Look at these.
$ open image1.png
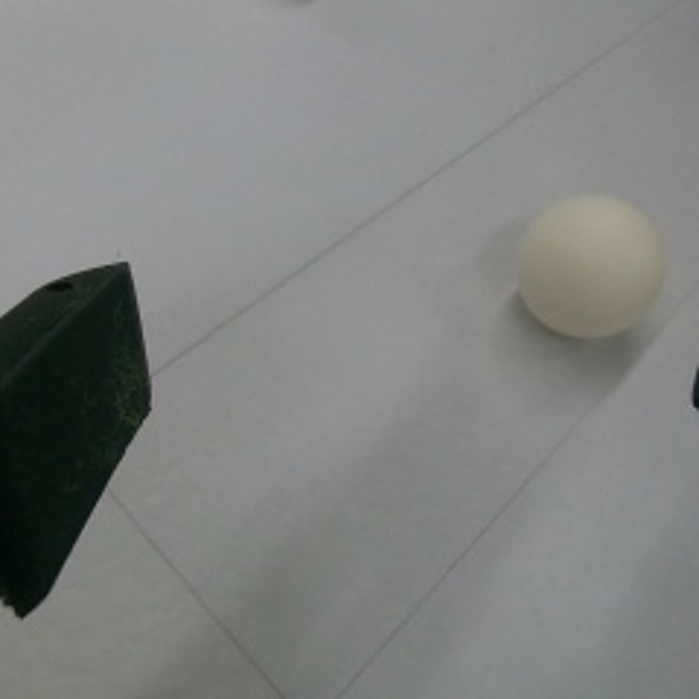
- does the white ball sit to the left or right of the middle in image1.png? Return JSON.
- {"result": "right"}
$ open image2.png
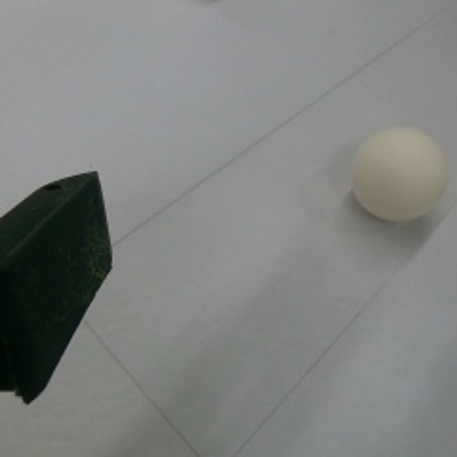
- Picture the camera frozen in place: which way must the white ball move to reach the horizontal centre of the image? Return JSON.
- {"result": "left"}
